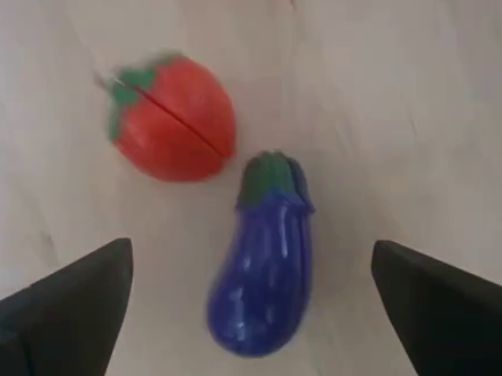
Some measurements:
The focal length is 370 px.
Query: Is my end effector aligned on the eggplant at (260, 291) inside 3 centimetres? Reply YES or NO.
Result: YES.
